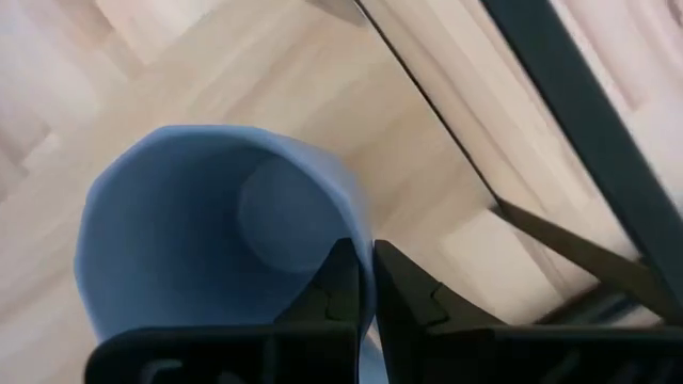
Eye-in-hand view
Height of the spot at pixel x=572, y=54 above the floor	5.4 in
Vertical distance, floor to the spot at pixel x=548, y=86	5.4 in
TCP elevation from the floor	4.2 in
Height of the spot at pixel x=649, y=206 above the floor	5.4 in
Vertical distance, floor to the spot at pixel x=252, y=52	0.0 in
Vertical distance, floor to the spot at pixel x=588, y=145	5.4 in
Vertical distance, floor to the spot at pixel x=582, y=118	5.4 in
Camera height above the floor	8.3 in
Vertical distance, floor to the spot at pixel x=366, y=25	0.0 in
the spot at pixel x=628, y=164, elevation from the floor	5.4 in
